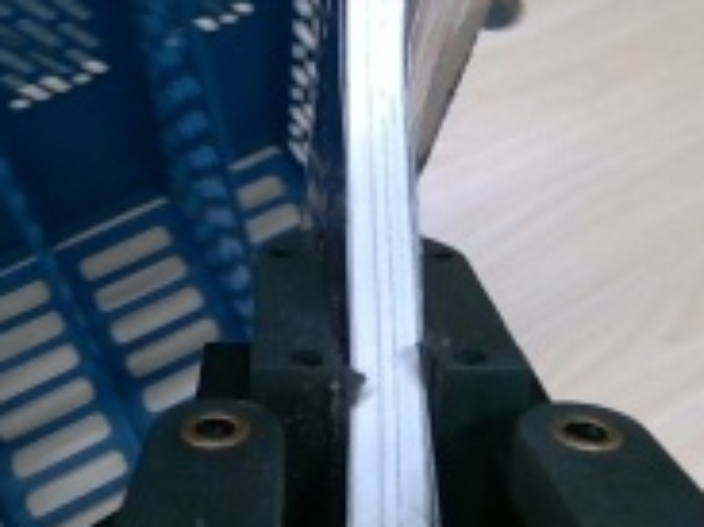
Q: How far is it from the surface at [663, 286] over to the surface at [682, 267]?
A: 2cm.
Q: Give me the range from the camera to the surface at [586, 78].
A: 61cm.
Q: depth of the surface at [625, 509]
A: 7cm.
